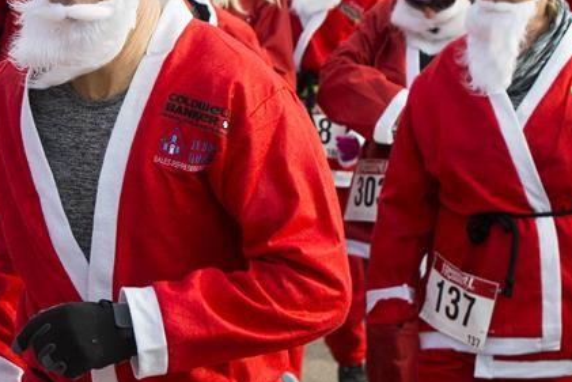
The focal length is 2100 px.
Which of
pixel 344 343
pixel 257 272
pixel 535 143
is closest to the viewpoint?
pixel 257 272

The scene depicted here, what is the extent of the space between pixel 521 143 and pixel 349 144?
220 cm

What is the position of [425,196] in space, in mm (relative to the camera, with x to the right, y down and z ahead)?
(396, 15, 5981)

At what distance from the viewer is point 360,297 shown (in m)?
7.87

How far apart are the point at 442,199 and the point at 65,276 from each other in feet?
6.91

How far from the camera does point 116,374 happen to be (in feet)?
13.2

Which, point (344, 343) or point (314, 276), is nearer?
point (314, 276)

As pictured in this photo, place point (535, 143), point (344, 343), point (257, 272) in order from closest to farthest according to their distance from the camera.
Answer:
point (257, 272) < point (535, 143) < point (344, 343)

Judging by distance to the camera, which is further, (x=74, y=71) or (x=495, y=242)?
(x=495, y=242)

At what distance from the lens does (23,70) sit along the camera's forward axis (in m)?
4.10

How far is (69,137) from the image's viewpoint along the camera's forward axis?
406 centimetres

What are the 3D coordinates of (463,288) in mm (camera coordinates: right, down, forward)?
(493, 271, 5867)

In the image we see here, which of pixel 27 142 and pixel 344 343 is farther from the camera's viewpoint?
pixel 344 343

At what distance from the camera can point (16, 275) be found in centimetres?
449

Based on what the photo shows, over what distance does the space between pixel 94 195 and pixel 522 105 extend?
2085mm

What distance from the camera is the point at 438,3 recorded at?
720cm

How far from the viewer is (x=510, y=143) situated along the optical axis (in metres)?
5.79

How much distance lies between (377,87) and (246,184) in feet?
10.3

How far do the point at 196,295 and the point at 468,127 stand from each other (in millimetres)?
2161

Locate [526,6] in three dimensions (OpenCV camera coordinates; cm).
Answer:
(69, -53, 605)

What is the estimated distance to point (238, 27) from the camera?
651 centimetres

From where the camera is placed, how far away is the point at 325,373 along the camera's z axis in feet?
29.6

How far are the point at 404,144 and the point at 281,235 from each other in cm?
214
